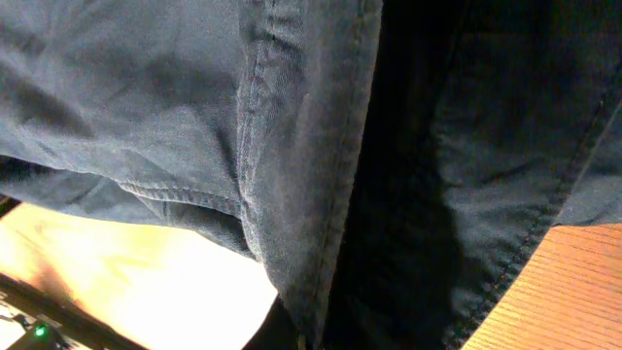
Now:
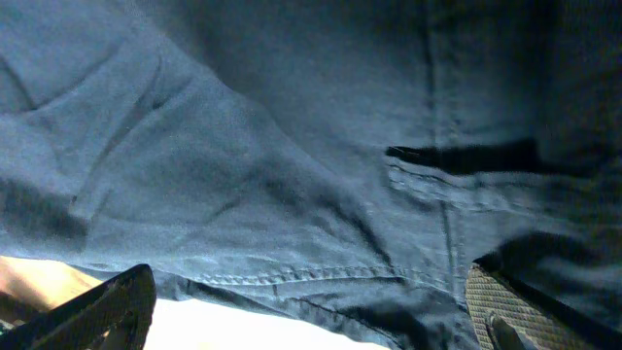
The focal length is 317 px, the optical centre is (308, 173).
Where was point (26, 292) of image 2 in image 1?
[55, 285]
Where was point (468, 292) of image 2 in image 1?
moved
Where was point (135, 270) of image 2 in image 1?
on the gripper
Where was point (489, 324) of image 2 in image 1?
on the gripper
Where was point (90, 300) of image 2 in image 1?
on the gripper
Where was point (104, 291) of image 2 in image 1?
on the gripper
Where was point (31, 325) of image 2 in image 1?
on the gripper
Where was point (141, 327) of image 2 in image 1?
on the gripper
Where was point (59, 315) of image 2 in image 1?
on the gripper
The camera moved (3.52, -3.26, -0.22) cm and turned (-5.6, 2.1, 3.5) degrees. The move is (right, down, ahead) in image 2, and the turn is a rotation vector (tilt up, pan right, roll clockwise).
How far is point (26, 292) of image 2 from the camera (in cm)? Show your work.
In image 1: (55, 285)
Lens distortion: small
Corrected for the turn = (55, 285) rotated by (5.6, -2.1, -3.5) degrees = (50, 269)
Shift in x = 50 - 26 = 24 px
Pixels from centre = 50 - 308 = -258 px
Depth = (focal length · move right - pixels from centre · move ahead) / shift = (317 · 3.52 - (-258) · (-0.22)) / 24 = (1115.84 - 56.76) / 24 = 1059.08 / 24 = 44.1 cm
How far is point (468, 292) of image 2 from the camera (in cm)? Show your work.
In image 1: it moved, so can't triangulate
Estimated depth ≈ 9.5 cm
